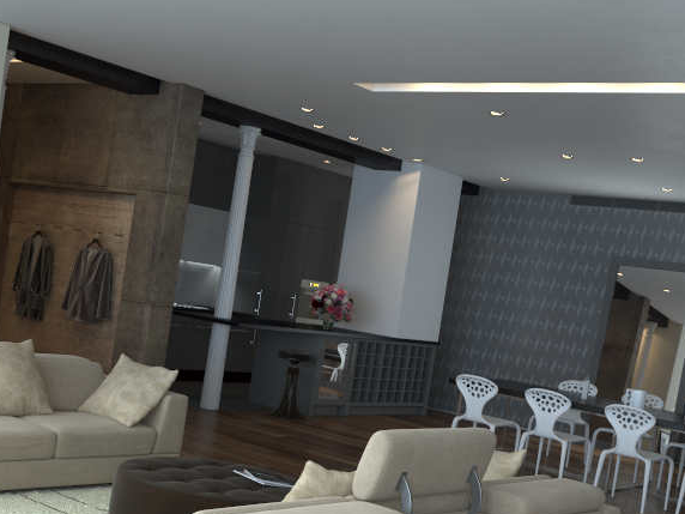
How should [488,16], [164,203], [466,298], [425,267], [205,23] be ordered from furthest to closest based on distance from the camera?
[466,298] > [425,267] > [164,203] > [205,23] > [488,16]

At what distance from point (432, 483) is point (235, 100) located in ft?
21.4

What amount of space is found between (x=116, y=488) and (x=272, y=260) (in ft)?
29.1

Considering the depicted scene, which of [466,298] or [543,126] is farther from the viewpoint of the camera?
[466,298]

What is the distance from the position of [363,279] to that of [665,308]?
3.55 meters

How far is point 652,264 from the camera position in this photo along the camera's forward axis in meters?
12.5

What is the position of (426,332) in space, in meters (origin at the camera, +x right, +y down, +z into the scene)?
(1.03, 0.93, 12.97)

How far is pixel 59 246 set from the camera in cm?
1044

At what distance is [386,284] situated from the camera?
1263cm

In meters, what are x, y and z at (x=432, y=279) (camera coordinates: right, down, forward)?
(1.10, 0.28, 12.96)

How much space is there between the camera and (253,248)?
14.0 meters

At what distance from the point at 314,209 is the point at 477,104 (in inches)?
251

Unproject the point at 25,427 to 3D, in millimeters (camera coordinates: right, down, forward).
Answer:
(-1786, 959, 5933)

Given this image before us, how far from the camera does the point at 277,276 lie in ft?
46.3

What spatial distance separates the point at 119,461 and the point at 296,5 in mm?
2910

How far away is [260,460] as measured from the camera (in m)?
8.18

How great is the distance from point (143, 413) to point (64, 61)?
141 inches

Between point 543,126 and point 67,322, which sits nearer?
point 543,126

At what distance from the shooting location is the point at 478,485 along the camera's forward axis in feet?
13.7

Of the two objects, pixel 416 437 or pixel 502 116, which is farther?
pixel 502 116

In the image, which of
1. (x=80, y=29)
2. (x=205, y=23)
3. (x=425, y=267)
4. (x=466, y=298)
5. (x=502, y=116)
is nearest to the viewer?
(x=205, y=23)

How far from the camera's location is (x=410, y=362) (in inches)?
511

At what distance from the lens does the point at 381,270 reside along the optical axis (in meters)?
12.7
